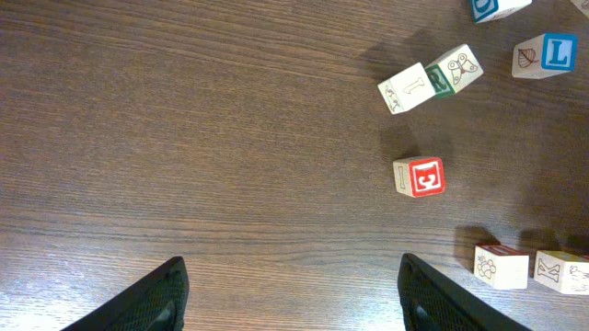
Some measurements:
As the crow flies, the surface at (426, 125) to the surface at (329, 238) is 14.0cm.
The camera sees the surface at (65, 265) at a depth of 25.5cm.
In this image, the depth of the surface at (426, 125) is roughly 27.9cm.
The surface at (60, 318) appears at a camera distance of 25.8cm.
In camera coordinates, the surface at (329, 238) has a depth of 27.7cm.
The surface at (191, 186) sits 26.2cm from the camera.
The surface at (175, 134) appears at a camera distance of 25.8cm.
